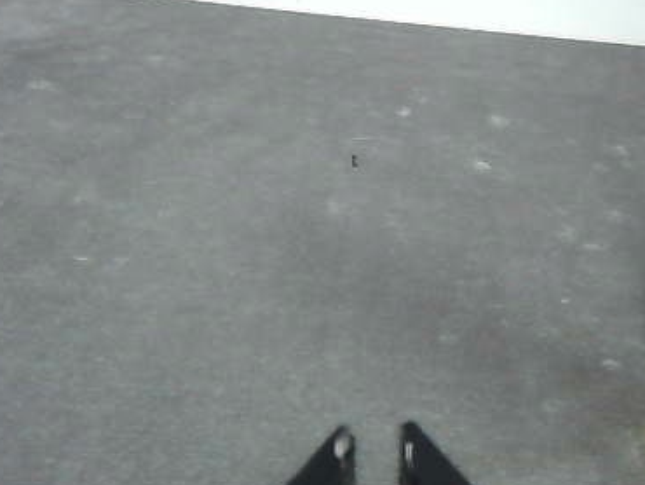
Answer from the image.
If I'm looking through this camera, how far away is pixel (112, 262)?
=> 36.4 centimetres
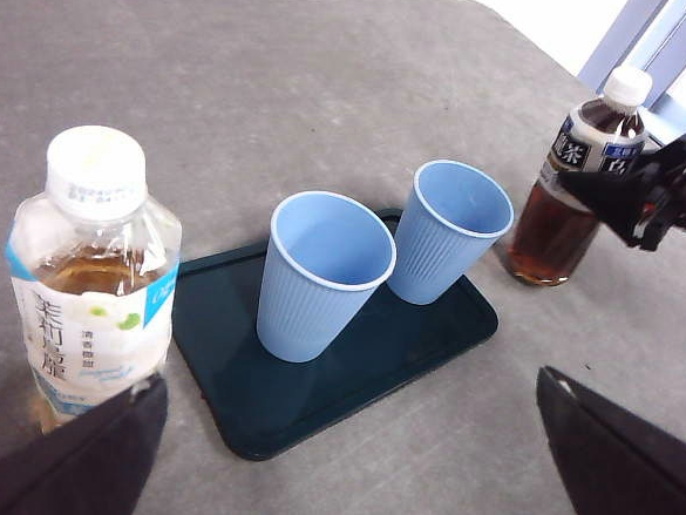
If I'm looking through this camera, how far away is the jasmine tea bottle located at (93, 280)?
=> 19.6 centimetres
